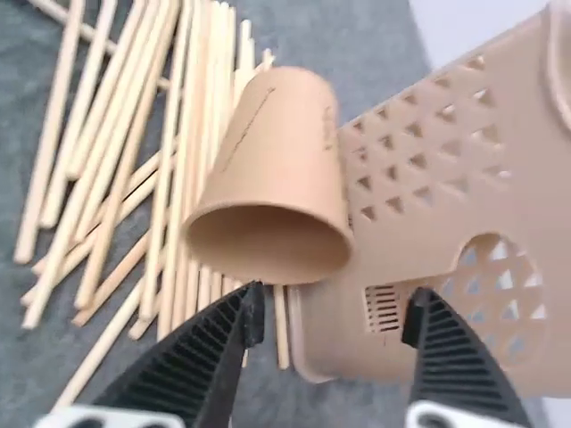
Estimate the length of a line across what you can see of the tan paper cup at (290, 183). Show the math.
Physical size ≈ 6.2 cm
Edges: (219, 151), (346, 209)
Size in the image = √((346 - 219)² + (209 - 151)²) = 140 px
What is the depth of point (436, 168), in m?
0.172
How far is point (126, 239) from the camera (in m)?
0.181
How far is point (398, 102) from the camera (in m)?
0.189
